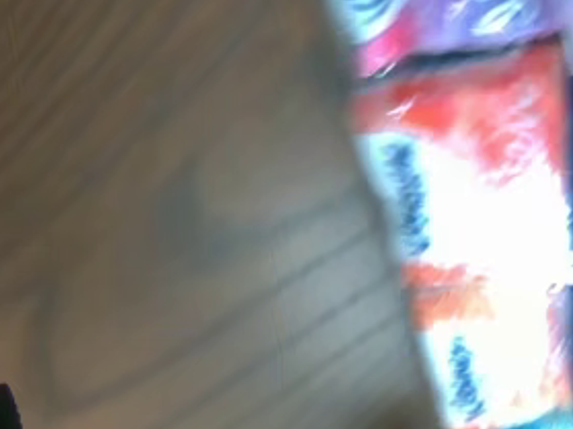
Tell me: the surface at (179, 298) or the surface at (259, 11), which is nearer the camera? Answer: The surface at (259, 11)
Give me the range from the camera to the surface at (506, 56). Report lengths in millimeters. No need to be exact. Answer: 136 millimeters
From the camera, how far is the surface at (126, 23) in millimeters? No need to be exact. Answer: 210 millimeters
